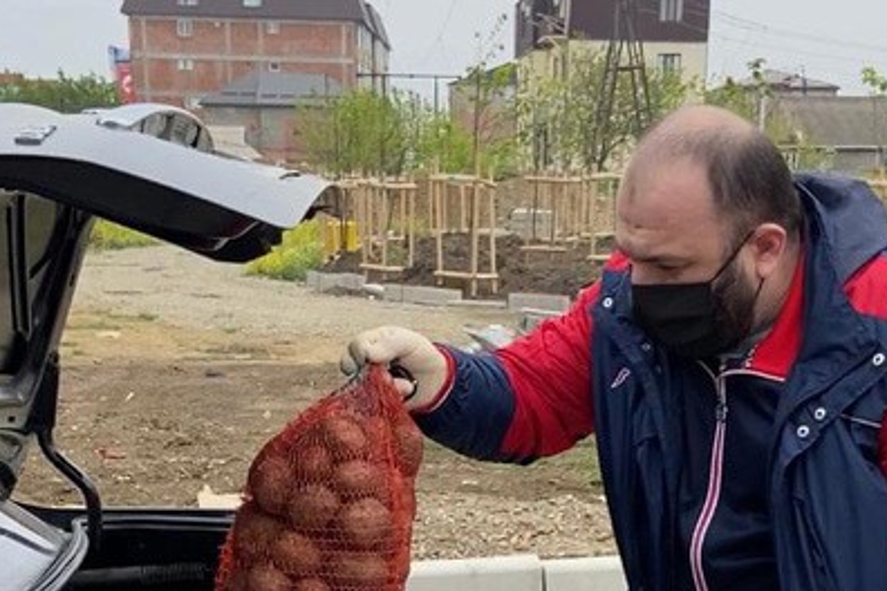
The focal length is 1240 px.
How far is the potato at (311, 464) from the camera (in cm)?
202.0
